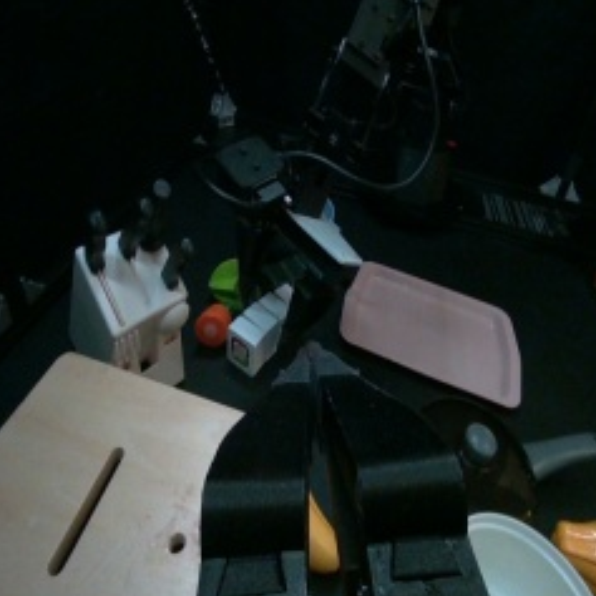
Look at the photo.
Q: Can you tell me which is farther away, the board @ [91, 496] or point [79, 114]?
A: Point [79, 114].
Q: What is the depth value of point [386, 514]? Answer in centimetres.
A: 7.1 cm.
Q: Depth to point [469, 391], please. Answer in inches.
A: 17.7 in.
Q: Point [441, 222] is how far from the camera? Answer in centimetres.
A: 67.8 cm.
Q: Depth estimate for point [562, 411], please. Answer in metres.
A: 0.450 m.
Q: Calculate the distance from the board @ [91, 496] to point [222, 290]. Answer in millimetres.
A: 288 mm.
